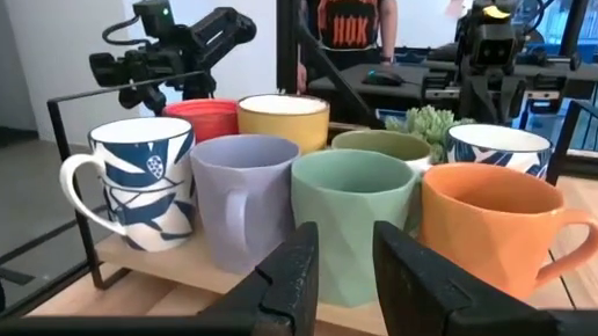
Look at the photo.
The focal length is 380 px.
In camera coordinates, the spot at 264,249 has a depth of 30 cm.
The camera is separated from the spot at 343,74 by 130 cm.
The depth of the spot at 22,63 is 326 cm.
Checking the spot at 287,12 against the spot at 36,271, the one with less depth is the spot at 287,12.
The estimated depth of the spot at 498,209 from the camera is 28 cm.
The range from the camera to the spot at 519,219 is 21 cm.
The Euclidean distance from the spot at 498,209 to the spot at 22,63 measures 400 cm.
